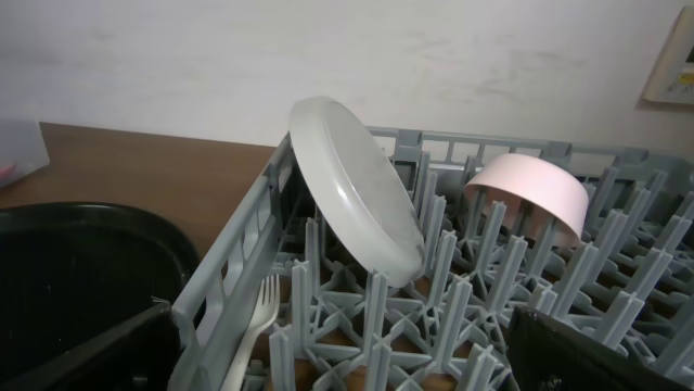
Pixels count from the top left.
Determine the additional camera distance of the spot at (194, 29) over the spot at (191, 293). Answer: Roughly 14.8in farther from the camera.
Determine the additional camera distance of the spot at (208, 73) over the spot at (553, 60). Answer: Roughly 3.5in farther from the camera.
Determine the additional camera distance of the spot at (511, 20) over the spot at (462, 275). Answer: Roughly 6.5in farther from the camera.
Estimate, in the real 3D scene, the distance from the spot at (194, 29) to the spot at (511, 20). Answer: That's roughly 19.2in.
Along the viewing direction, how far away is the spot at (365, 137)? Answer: Roughly 13.4in.
